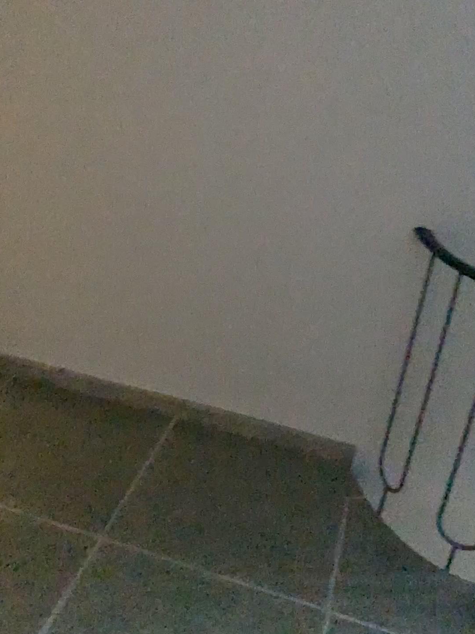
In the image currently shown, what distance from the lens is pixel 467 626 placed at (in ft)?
6.58

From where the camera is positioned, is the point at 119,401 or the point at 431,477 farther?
the point at 119,401

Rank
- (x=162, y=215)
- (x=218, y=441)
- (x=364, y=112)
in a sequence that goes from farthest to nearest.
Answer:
(x=218, y=441) > (x=162, y=215) > (x=364, y=112)

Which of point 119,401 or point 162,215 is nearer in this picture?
point 162,215

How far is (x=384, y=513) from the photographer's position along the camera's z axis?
2648 millimetres

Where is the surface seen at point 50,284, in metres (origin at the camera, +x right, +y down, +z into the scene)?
(-0.71, -0.12, 2.64)

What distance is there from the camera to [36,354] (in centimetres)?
277

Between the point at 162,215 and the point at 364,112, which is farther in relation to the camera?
the point at 162,215

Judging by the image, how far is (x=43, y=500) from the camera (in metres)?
2.21

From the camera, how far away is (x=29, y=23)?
7.43 feet

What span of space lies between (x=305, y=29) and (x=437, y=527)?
1788 millimetres

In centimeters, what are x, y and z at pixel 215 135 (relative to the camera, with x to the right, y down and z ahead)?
(-7, -59, 227)

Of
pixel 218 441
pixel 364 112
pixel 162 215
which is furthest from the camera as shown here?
pixel 218 441

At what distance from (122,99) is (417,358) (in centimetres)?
131

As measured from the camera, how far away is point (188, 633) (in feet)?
6.13

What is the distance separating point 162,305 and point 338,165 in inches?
32.0

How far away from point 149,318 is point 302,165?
81cm

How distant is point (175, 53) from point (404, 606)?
1781 mm

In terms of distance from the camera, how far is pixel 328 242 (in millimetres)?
2313

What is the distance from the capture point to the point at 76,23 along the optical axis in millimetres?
2225

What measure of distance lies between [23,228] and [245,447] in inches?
45.0

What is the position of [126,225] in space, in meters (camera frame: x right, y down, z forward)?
(-0.39, -0.32, 2.47)

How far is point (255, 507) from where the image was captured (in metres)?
2.32
